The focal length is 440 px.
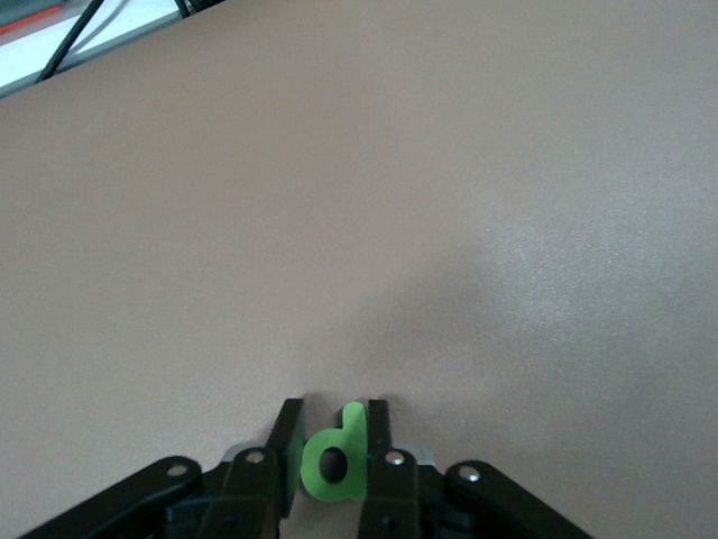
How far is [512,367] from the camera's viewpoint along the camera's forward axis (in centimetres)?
16.7

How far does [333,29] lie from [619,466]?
0.234 metres

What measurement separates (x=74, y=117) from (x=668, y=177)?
0.280m

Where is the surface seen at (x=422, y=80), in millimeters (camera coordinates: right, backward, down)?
(29, -211, -95)

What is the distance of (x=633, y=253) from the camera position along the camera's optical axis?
179 mm

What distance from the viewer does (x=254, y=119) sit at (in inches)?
8.20

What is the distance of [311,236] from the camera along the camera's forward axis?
18.8cm

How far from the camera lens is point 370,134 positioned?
0.203m

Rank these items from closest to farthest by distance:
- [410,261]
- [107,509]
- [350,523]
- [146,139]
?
1. [107,509]
2. [350,523]
3. [410,261]
4. [146,139]

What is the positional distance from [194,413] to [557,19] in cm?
25.1

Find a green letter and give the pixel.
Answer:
(334, 456)

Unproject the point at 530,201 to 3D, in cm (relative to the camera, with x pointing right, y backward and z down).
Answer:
(7.3, -18.8, -3.2)

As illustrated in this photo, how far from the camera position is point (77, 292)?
0.185 m

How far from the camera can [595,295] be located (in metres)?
0.174

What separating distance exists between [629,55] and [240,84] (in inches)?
7.55

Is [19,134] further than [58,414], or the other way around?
[19,134]

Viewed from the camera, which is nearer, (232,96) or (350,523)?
(350,523)

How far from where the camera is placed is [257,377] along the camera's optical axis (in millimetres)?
170
